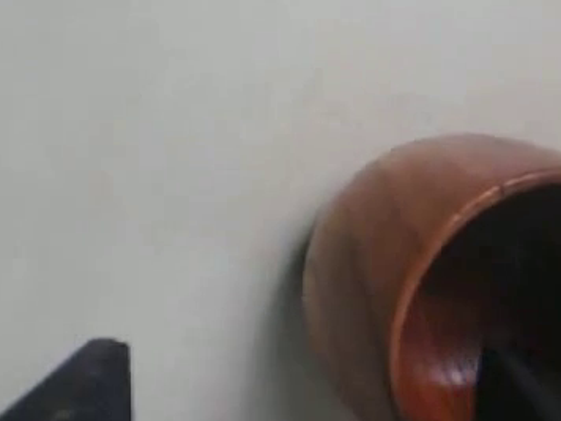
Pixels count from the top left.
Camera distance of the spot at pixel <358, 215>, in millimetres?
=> ~167 millimetres
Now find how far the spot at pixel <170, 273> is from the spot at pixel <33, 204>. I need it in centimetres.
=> ~3.8 centimetres
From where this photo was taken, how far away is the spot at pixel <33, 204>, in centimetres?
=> ~19.7 centimetres
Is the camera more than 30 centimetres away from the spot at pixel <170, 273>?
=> no
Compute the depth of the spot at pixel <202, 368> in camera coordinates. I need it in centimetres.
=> ~21.0 centimetres
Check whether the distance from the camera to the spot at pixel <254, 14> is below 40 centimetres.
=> yes
